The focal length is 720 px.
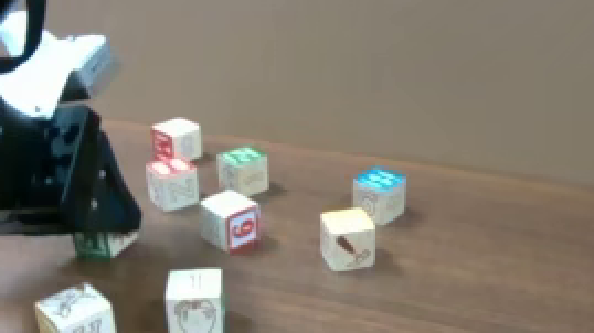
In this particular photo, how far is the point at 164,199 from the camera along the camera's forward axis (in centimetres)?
56.5

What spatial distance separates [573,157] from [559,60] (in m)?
0.09

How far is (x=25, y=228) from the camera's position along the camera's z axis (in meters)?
0.44

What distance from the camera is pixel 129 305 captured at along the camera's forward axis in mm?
451

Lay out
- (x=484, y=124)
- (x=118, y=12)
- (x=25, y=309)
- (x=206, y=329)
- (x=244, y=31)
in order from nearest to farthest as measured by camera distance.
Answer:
(x=206, y=329), (x=25, y=309), (x=484, y=124), (x=244, y=31), (x=118, y=12)

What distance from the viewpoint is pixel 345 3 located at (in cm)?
61.7

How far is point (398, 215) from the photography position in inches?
21.43

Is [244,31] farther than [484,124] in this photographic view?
Yes

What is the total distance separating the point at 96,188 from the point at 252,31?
10.41 inches

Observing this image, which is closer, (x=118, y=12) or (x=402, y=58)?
(x=402, y=58)

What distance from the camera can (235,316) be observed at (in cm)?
43.7

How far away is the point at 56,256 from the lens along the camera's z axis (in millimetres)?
507

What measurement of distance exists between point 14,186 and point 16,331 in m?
0.09

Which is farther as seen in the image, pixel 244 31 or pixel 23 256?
pixel 244 31

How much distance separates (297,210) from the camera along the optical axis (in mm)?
563

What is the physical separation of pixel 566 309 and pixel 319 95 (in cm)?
31.5

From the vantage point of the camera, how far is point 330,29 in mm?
633

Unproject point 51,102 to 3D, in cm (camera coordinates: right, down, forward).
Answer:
(-14.2, -3.7, 44.2)

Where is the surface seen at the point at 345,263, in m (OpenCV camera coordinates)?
(0.034, 0.065, 0.477)

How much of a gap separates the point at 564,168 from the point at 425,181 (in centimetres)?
12.2

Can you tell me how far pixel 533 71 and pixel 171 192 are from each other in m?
0.31

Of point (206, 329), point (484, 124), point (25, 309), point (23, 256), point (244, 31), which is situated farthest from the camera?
point (244, 31)

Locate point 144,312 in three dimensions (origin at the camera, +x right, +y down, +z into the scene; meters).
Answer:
(-0.090, 0.088, 0.443)
